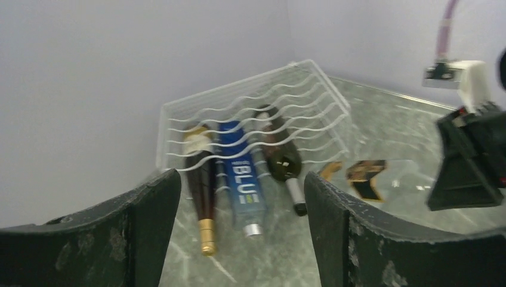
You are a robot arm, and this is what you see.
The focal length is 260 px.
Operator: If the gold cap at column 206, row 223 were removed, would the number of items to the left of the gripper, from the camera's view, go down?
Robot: yes
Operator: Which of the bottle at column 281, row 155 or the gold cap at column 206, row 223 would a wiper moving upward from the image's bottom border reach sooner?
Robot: the gold cap
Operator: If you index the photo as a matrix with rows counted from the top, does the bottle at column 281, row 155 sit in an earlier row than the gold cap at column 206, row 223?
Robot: yes
